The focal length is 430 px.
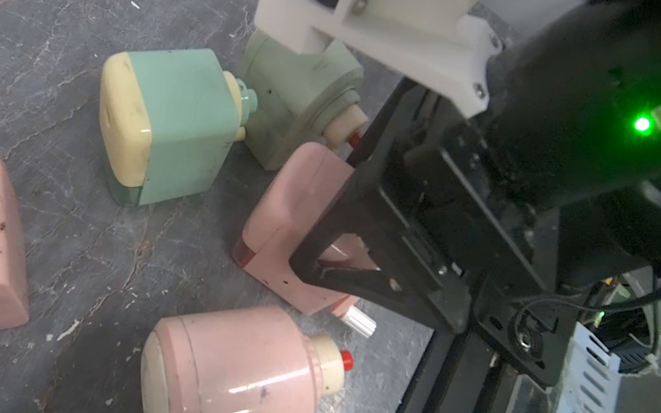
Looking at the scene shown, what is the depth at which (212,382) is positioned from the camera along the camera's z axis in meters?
0.149

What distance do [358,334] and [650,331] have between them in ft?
0.834

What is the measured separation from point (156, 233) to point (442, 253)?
0.167 meters

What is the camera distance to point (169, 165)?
220mm

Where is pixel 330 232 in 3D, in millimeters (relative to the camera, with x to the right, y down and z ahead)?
(-2, 10, 184)

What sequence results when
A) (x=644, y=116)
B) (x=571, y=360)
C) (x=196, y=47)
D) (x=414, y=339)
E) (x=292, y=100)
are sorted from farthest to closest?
(x=571, y=360), (x=196, y=47), (x=414, y=339), (x=292, y=100), (x=644, y=116)

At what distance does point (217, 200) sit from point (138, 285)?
0.251 ft

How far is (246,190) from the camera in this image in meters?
0.295

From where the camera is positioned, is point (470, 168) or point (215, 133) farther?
point (215, 133)

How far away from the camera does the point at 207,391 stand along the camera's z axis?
0.147 metres

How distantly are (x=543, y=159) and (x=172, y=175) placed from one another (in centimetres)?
17.0

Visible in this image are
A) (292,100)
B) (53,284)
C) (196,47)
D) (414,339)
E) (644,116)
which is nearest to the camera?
(644,116)

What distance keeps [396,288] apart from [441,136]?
0.224ft

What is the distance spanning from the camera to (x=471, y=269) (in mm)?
170

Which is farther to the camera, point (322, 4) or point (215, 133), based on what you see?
point (215, 133)

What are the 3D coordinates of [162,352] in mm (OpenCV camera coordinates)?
(-63, 52, 151)

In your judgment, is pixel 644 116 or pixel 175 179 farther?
pixel 175 179

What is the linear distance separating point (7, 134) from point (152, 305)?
13.8 cm

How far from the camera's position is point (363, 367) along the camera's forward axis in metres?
0.283

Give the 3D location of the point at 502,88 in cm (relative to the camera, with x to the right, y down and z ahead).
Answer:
(5.5, -3.8, 16.5)

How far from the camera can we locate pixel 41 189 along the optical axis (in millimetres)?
225

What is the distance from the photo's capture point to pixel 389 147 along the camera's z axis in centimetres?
16.8

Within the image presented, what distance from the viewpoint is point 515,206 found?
0.170 m
